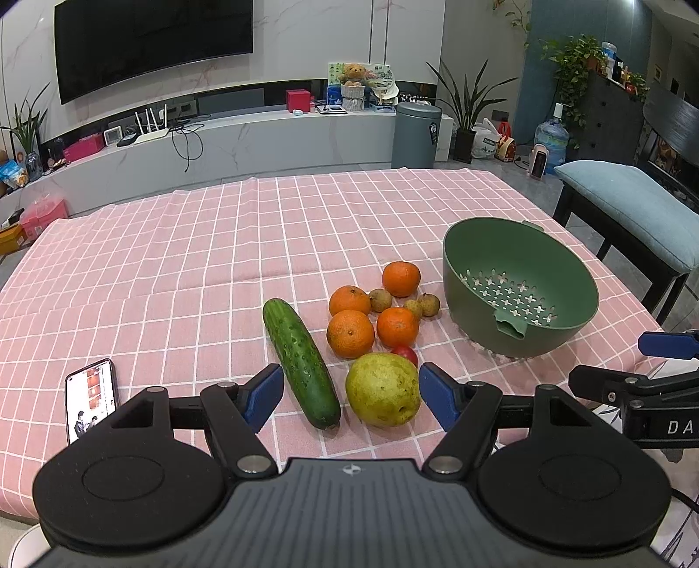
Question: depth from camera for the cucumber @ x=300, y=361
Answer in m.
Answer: Roughly 0.272 m.

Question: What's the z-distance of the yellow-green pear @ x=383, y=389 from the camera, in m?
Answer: It's about 0.231 m away.

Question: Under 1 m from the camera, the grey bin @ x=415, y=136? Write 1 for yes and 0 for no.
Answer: 0

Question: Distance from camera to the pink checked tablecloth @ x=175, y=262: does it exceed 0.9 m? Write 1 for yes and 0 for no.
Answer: 0

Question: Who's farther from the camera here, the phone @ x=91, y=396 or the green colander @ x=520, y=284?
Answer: The green colander sits farther back.

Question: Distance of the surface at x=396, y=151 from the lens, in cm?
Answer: Close to 171.3 cm.

